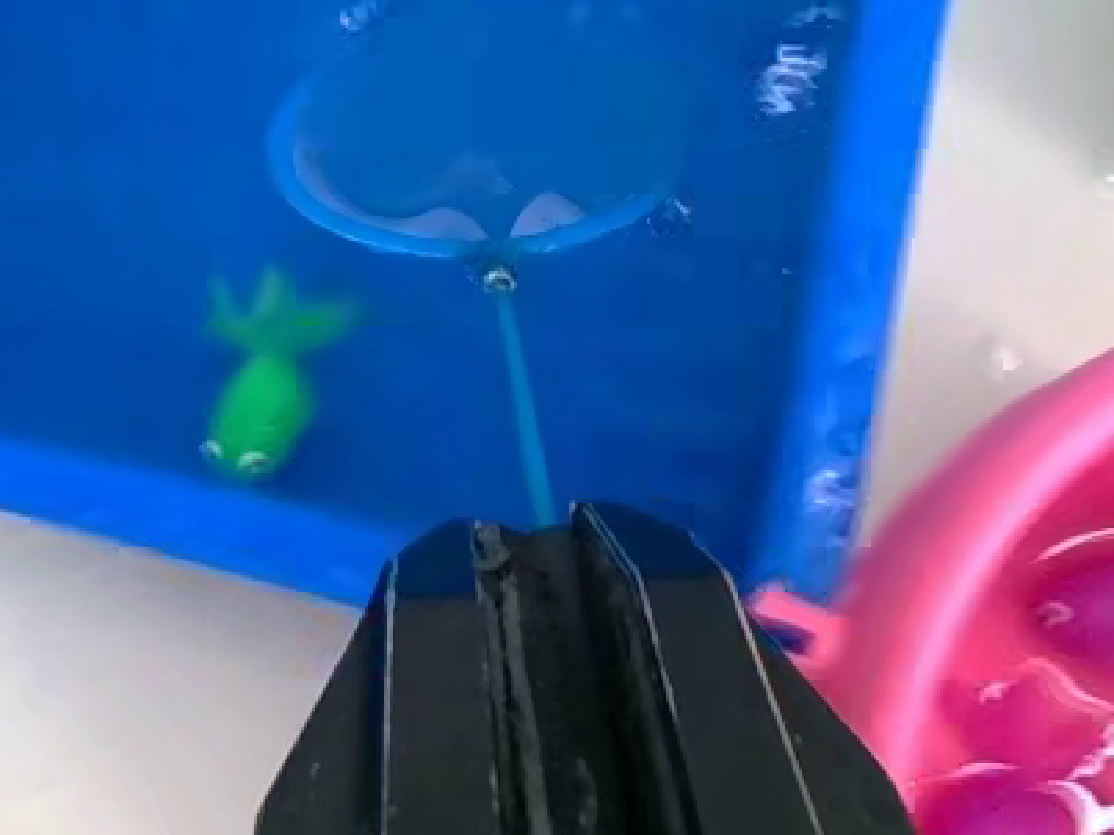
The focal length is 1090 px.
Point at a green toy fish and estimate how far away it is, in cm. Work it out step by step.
Pixel: (266, 405)
Edges: (212, 461), (289, 287)
Apparent size = √((289 − 212)² + (461 − 287)²) = 190 px
Physical size ≈ 3.5 cm
Depth = focal length × physical size ÷ apparent size = 1090 × 3.5 ÷ 190 = 20.1 cm
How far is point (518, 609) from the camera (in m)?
0.076
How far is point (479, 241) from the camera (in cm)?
18.9
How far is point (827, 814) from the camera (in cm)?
5.9
